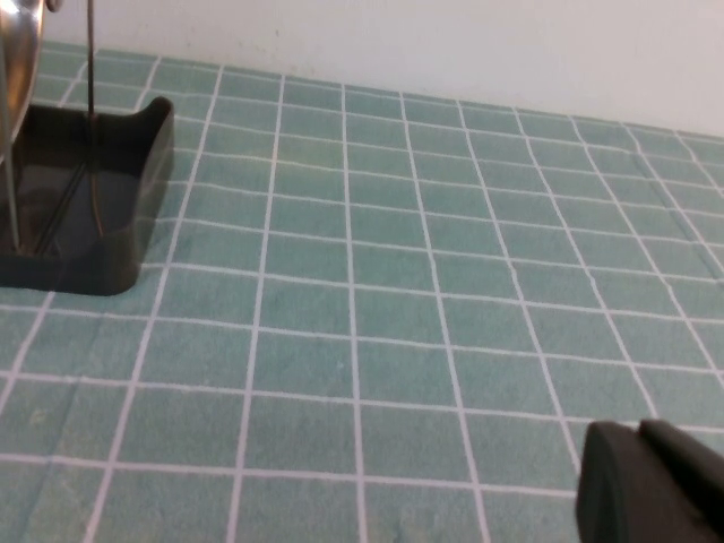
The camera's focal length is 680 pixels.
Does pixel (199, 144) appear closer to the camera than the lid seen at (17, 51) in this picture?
Nope.
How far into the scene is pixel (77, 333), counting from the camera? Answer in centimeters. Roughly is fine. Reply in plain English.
The distance from the camera to pixel (77, 333) is 30 centimetres.
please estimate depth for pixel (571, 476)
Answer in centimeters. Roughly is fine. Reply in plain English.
From the viewpoint of this photo, pixel (571, 476) is 29 centimetres away.
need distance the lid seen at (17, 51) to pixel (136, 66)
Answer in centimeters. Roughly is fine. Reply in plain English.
Straight-line distance, the lid seen at (17, 51) to pixel (136, 66): 18 centimetres.
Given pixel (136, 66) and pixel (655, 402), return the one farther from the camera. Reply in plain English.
Of pixel (136, 66) and pixel (655, 402), the more remote from the camera is pixel (136, 66).
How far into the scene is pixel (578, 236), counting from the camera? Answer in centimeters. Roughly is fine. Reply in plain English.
The camera sees pixel (578, 236) at a depth of 43 centimetres.
